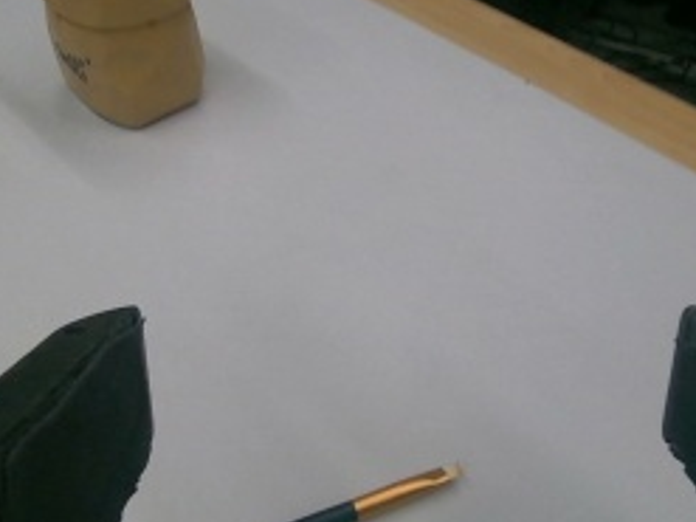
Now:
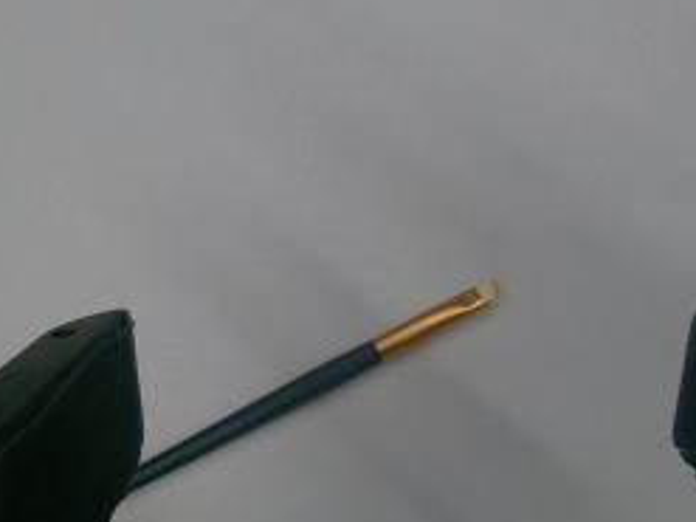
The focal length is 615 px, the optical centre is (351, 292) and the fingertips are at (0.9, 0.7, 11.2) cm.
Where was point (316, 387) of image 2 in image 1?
out of view
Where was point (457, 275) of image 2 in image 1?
[427, 456]
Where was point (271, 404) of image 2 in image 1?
out of view
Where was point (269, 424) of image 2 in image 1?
out of view
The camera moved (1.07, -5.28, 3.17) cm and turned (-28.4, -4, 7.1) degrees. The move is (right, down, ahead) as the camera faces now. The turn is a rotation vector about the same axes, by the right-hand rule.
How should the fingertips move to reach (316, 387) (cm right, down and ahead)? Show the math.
In image 1: out of view, so can't triangulate
Depth ≈ 18.4 cm
Right of the camera = (x − centre x) × depth / focal length = (316 − 351) × 18.4 / 615 = -1.0 cm
Down from the camera = (y − centre y) × depth / focal length = (387 − 292) × 18.4 / 615 = 2.8 cm
Offset = (right, down, depth) − fingertips = (-1.0, 2.8, 18.4) − (0.9, 0.7, 11.2) = (-1.9, 2.1, 7.2) cm
Would closing now pinch that exact spot? no
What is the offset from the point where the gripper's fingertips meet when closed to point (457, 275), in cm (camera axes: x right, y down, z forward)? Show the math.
In image 1: (427, 456)
Lens distortion: small
Corrected for the turn = (427, 456) rotated by (28.4, 4, -7.1) degrees = (472, 132)
Shift in y = 132 − 275 = -143 px
Pixels from centre = 132 − 292 = -160 px
Depth = (focal length × move down − pixels from centre × move ahead) / shift = (615 × (-5.28) − (-160) × 3.17) / (-143) = (-3247.2 − (-507.2)) / (-143) = -2740 / (-143) = 19.2 cm
Right of the camera = (x − centre x) × depth / focal length = (457 − 351) × 19.2 / 615 = 3.3 cm
Down from the camera = (y − centre y) × depth / focal length = (275 − 292) × 19.2 / 615 = -0.5 cm
Offset = (right, down, depth) − fingertips = (3.3, -0.5, 19.2) − (0.9, 0.7, 11.2) = (2.4, -1.2, 8.0) cm
Would closing now pinch that exact spot? no
